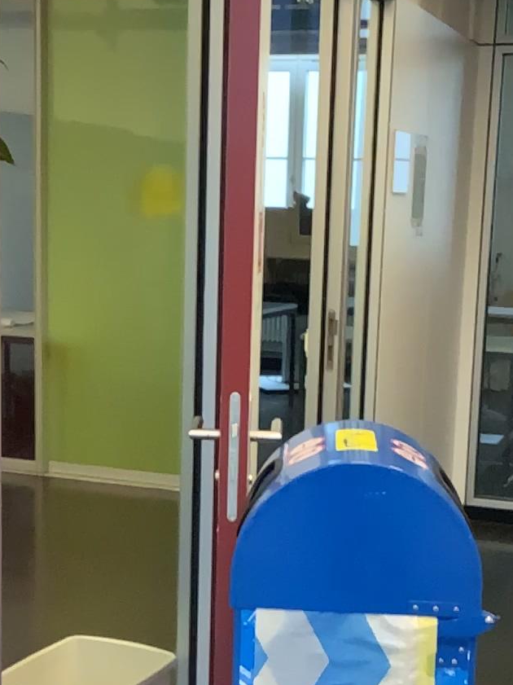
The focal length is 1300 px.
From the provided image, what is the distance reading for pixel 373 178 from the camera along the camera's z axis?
4.51 metres

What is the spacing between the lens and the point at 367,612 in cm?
190

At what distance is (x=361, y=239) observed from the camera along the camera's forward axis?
453 centimetres

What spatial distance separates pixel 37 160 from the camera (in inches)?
115

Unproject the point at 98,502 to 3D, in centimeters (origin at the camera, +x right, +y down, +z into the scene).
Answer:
(-37, 37, 301)

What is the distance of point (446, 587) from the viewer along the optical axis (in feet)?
6.17

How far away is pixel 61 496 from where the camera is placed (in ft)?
9.68

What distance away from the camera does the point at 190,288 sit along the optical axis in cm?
309

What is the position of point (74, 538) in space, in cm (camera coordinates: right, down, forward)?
(-42, 45, 299)

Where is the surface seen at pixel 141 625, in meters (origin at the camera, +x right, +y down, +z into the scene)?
(-0.28, 0.69, 3.15)

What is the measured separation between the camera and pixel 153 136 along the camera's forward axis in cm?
303

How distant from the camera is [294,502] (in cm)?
190
